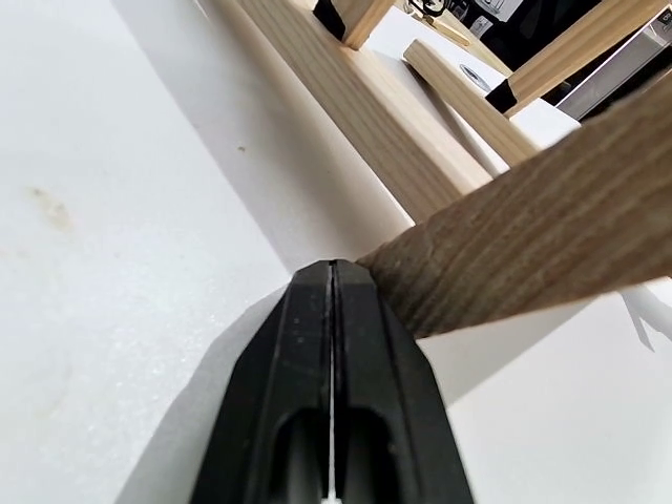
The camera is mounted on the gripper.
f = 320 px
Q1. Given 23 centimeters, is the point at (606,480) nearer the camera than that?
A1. Yes

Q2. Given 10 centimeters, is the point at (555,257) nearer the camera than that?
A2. Yes

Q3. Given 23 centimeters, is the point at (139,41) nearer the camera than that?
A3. Yes

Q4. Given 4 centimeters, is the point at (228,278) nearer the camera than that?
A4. No

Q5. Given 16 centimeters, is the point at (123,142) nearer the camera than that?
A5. Yes

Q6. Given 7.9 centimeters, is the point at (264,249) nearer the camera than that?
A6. No

